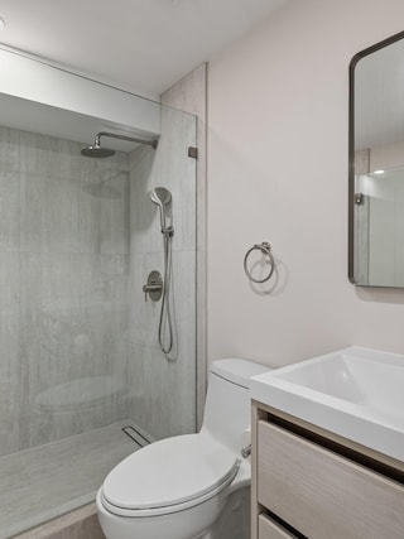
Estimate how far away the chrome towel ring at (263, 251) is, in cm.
157.1
